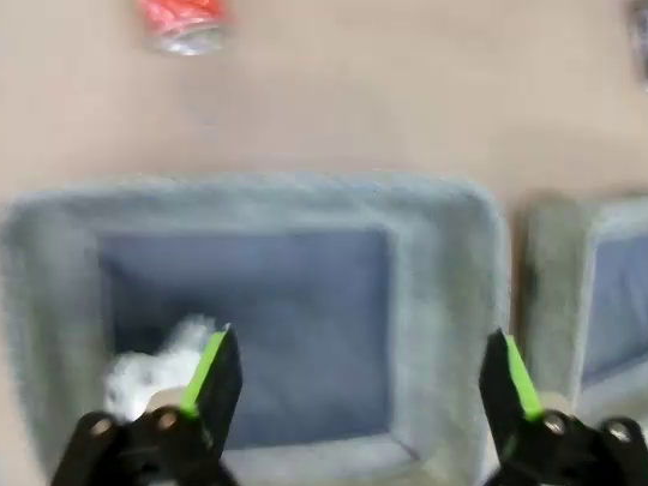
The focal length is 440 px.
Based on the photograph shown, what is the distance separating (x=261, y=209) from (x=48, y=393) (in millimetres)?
179

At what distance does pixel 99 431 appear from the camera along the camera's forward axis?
0.089m

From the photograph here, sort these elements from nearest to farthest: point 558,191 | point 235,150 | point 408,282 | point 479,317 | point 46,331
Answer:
point 46,331 → point 479,317 → point 235,150 → point 408,282 → point 558,191

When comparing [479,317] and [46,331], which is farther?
[479,317]

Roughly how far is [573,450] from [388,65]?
290 millimetres

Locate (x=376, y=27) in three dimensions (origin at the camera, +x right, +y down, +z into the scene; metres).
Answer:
(0.039, -0.164, 0.302)

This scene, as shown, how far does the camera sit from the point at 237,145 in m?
0.286

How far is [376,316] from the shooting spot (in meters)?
0.312

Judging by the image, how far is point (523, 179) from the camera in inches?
13.53

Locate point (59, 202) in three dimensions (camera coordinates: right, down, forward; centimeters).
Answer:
(-14.0, -2.1, 20.1)

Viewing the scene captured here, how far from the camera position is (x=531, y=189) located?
34.6cm

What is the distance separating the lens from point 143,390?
248 mm

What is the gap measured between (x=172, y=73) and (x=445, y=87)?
8.12 inches

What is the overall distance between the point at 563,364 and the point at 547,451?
0.257 metres

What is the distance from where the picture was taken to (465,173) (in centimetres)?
32.9

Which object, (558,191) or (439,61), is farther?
(558,191)

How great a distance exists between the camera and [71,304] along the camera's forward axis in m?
0.253

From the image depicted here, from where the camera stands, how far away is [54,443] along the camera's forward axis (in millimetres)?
204

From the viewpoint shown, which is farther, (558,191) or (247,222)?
(558,191)

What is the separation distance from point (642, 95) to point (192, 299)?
506mm

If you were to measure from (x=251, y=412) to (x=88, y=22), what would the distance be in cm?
30.5

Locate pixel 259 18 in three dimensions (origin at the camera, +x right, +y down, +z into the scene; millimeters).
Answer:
(-47, -160, 281)

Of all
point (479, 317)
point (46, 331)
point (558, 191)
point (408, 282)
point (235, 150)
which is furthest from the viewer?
point (558, 191)
